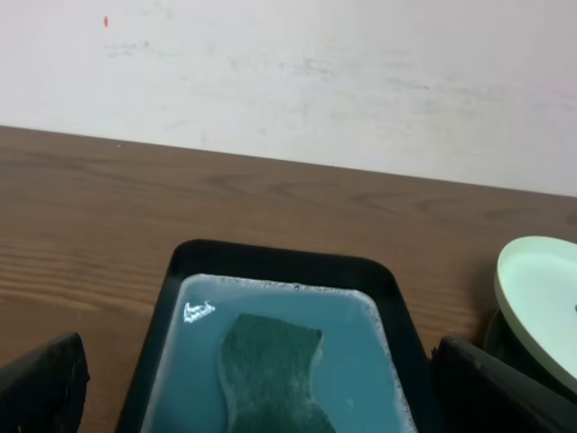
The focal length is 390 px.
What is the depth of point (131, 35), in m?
0.524
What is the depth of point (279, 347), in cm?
27.5
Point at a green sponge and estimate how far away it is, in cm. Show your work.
Position in the image: (269, 348)
Endpoints: (219, 373), (310, 373)
Size in pixels = 310 - 219 = 91 px
Actual size ≈ 6.1 cm
Distance from the camera = focal length · actual size / size in pixels = 390 · 6.1 / 91 = 26.1 cm
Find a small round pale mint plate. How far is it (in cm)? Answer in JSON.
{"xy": [567, 294], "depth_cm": 36.5}
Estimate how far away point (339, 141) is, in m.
0.601
